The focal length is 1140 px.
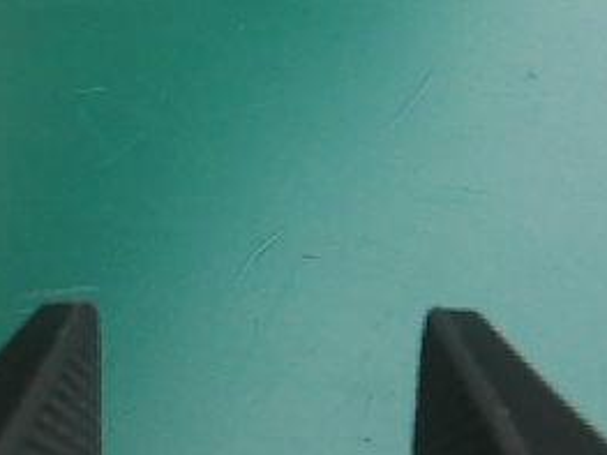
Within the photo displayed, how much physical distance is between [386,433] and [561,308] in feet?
0.214

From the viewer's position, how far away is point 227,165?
0.362 m

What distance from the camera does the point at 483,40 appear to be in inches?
15.62

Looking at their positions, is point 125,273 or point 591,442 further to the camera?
point 125,273

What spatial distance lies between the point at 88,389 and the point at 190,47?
0.934 ft

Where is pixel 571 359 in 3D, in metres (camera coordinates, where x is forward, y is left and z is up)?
(0.330, -0.074, -0.036)

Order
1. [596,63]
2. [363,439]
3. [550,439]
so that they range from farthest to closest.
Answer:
1. [596,63]
2. [363,439]
3. [550,439]

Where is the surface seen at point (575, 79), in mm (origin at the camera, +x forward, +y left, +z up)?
(388, -92, 50)

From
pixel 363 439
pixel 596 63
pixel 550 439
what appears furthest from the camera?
pixel 596 63

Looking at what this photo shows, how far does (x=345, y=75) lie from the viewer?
1.263ft

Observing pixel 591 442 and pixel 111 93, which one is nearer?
pixel 591 442

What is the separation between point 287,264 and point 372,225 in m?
0.030

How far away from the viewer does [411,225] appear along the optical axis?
1.156 feet

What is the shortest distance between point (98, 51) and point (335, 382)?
0.144m

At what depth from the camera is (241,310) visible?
33.3 cm

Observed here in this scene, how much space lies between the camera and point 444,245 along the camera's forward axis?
0.349 meters

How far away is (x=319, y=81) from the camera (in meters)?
0.383

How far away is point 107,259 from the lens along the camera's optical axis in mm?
341

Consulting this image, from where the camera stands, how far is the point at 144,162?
361 millimetres

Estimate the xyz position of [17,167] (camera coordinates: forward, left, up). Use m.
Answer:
(0.357, 0.091, 0.019)

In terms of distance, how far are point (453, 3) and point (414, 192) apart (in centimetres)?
8.6

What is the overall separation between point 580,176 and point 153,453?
15.8 centimetres

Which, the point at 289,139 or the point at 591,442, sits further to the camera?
the point at 289,139
